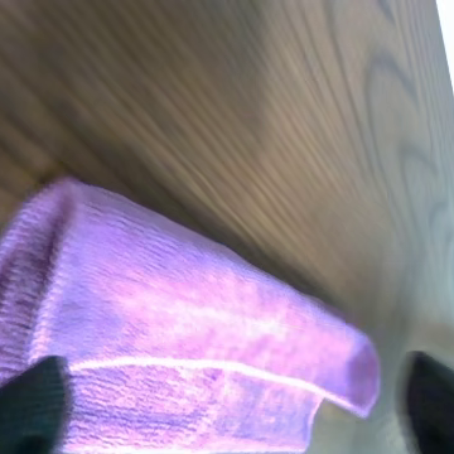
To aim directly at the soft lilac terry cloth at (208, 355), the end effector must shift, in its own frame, down.
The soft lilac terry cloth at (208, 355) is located 143 millimeters from the end effector's fingertips.
